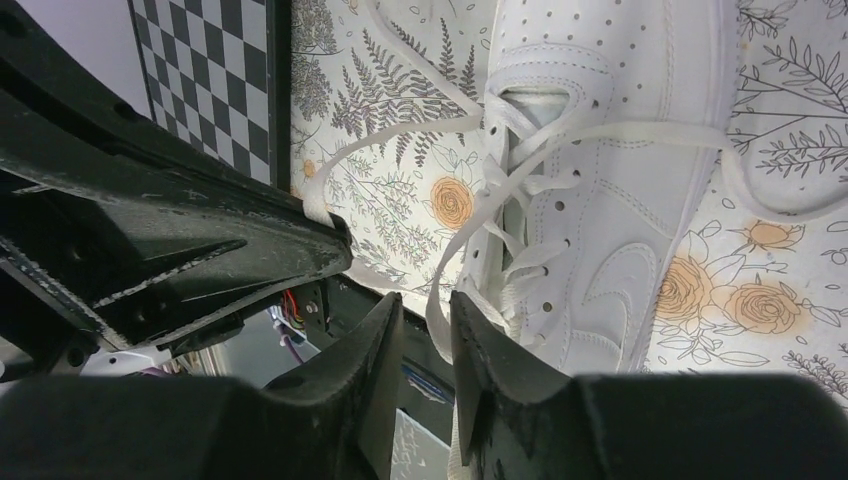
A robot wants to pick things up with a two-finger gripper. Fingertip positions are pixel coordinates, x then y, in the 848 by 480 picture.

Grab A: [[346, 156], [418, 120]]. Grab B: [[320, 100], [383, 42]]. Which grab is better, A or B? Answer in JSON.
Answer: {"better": "A", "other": "misses"}

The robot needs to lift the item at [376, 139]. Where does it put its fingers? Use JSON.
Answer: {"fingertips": [[353, 116], [380, 173]]}

